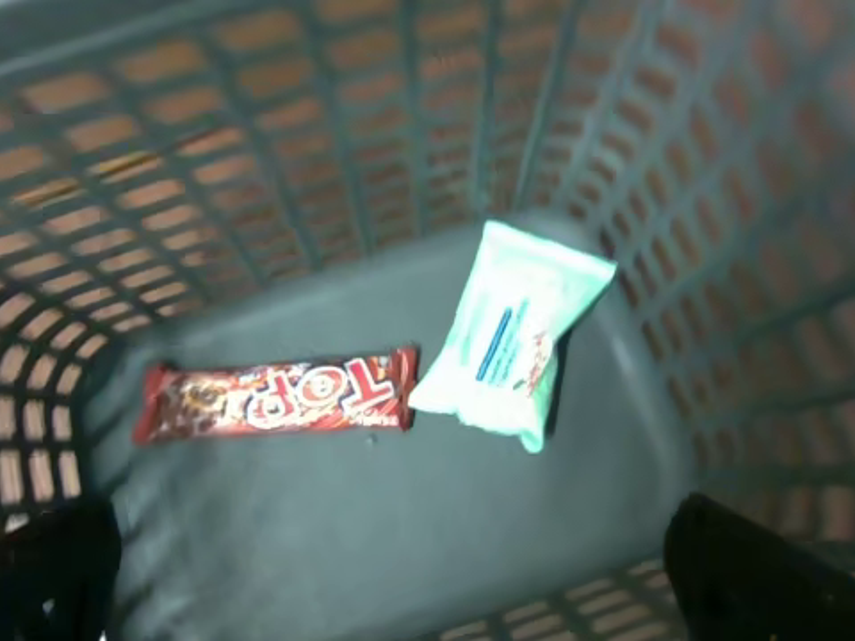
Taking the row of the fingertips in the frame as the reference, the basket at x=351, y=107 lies above it.
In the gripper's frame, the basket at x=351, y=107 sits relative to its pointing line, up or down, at 45 mm up.
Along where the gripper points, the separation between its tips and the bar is 231 mm.
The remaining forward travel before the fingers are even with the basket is 194 mm.
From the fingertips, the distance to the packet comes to 266 mm.
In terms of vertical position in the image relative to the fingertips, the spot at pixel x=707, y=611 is further down.
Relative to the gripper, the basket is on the left.
